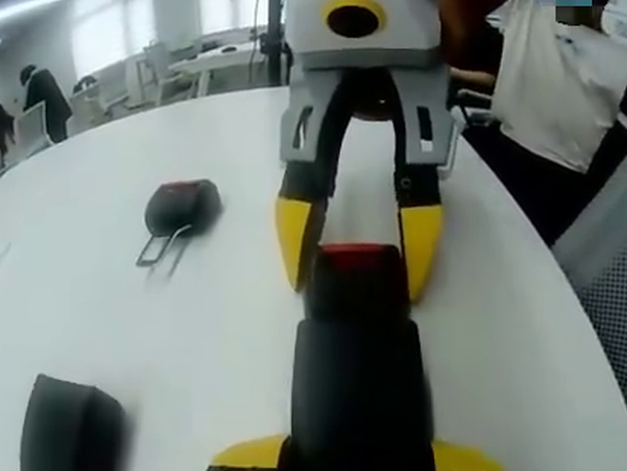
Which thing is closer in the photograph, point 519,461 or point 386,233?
point 519,461

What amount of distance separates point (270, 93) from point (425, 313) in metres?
0.561

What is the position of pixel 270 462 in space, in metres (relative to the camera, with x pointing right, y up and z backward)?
(-0.015, -0.066, -0.078)

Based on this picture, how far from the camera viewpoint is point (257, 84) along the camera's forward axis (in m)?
2.397

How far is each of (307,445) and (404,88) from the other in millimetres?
176

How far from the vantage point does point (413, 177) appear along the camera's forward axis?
6.23 inches

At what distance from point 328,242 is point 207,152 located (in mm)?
222

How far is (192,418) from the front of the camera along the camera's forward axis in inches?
4.65

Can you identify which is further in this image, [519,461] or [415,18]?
[415,18]

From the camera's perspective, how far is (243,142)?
1.214ft

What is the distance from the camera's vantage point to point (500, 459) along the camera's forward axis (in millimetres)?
93

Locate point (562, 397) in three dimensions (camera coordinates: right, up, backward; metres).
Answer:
(0.123, -0.075, -0.109)

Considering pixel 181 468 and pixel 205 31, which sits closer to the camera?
pixel 181 468

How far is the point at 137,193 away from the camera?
0.291 meters

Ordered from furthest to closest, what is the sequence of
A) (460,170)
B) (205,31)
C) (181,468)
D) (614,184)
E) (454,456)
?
1. (205,31)
2. (460,170)
3. (614,184)
4. (181,468)
5. (454,456)

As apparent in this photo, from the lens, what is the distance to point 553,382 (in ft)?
0.385

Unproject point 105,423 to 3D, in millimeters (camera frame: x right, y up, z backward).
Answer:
(-99, -78, -107)

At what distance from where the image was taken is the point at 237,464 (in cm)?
7.8

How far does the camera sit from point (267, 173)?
294mm

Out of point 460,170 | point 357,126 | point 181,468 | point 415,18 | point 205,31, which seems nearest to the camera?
point 181,468

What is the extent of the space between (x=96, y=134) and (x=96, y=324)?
0.599 m

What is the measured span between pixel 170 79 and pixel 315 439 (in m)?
3.044

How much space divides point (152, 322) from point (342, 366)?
0.387 ft
